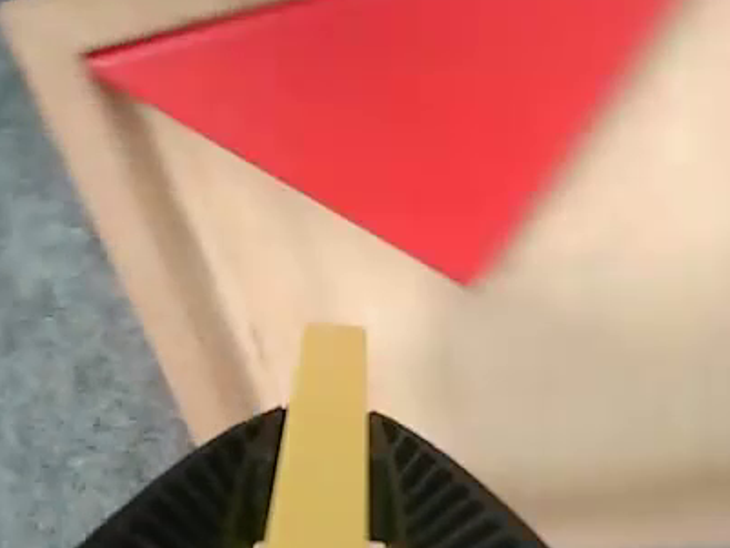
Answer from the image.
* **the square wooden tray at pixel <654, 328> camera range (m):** 0.154
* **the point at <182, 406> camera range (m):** 0.170
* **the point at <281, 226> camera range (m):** 0.152
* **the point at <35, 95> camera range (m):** 0.144
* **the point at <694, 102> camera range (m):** 0.135
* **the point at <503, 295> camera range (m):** 0.153
